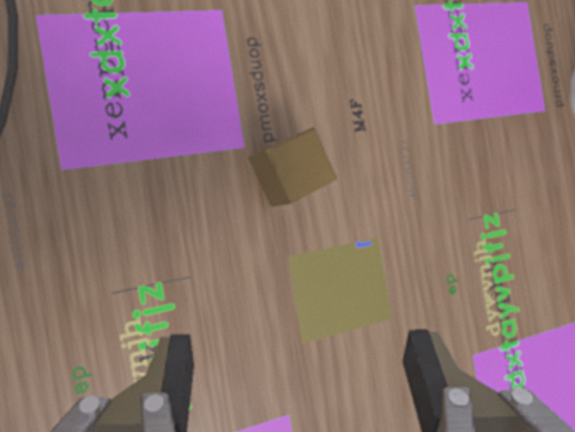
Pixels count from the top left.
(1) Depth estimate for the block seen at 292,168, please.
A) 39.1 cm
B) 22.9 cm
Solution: B
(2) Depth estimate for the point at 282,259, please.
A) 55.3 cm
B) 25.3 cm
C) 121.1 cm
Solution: B
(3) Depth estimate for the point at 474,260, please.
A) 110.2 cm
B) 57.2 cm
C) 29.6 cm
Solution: C
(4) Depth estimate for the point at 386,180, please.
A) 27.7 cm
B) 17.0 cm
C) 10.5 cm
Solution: A
